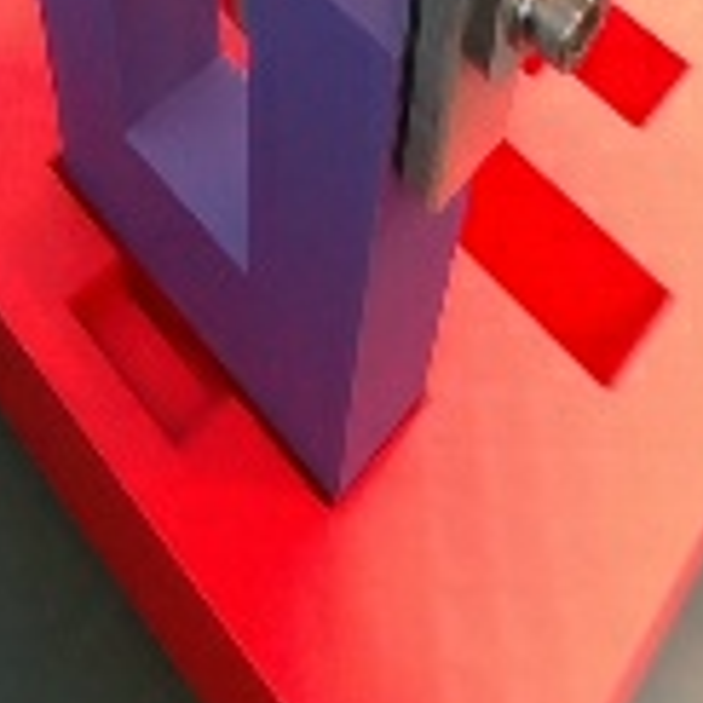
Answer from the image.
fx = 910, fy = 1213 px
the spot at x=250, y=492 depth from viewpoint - 8 inches
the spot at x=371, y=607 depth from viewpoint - 8 inches
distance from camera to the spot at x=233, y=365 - 8 inches
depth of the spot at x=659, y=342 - 9 inches
